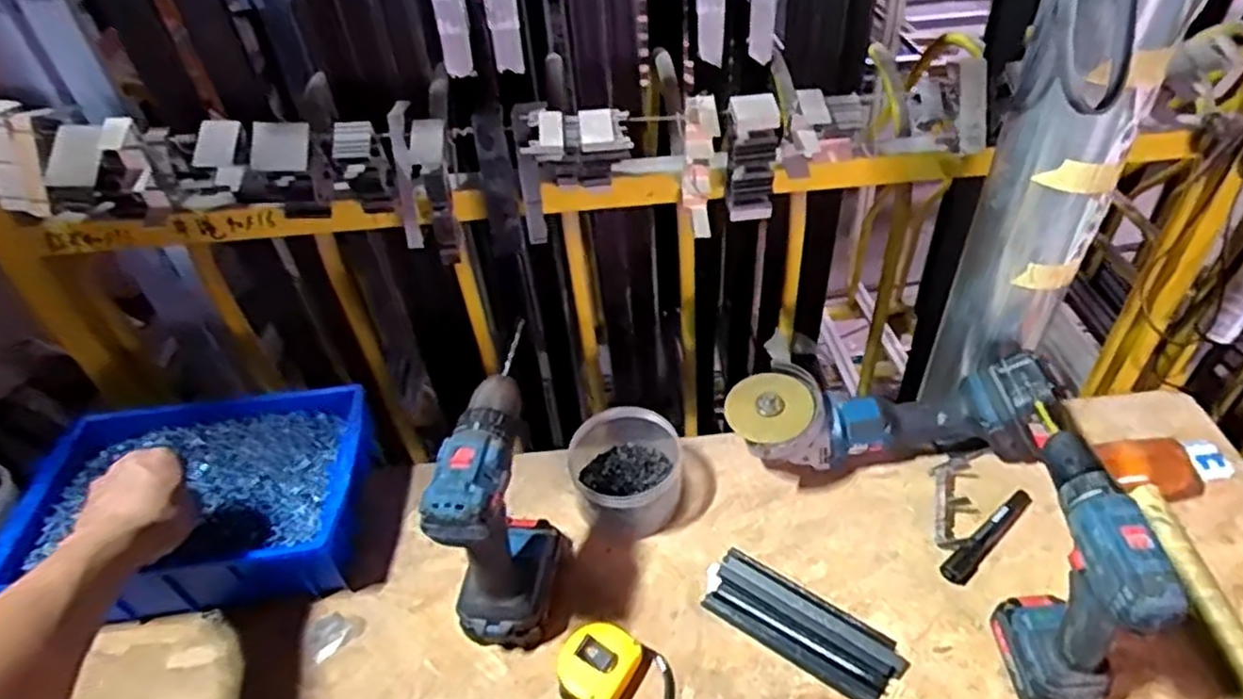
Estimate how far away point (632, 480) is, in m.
0.745
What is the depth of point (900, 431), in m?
0.748
